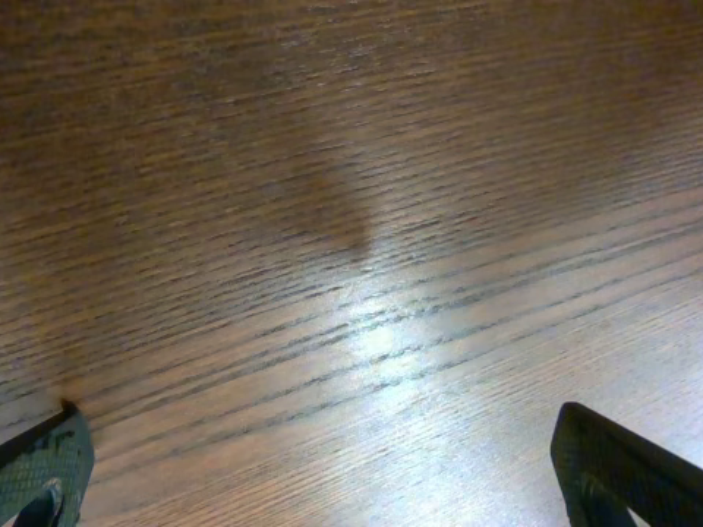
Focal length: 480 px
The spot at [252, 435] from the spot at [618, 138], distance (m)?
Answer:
0.122 meters
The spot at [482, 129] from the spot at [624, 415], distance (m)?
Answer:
0.163 meters
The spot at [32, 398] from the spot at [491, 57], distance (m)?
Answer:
0.114 meters
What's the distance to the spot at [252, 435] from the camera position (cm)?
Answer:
11.6 centimeters
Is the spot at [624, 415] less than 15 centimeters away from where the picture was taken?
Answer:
no
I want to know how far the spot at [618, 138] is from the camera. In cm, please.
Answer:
12.9 centimeters
